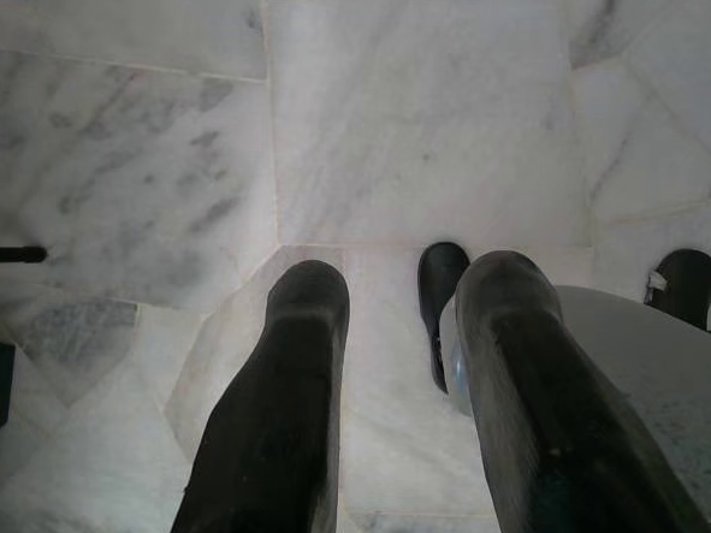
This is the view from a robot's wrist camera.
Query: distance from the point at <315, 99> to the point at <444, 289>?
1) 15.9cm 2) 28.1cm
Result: 2)
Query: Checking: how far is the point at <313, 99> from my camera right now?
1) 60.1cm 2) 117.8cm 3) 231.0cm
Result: 1)
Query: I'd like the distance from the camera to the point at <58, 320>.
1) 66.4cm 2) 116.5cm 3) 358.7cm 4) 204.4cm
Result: 1)
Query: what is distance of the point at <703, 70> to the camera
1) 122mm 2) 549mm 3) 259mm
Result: 2)
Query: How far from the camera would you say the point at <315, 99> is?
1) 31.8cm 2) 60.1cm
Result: 2)
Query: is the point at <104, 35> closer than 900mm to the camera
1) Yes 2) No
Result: 1)
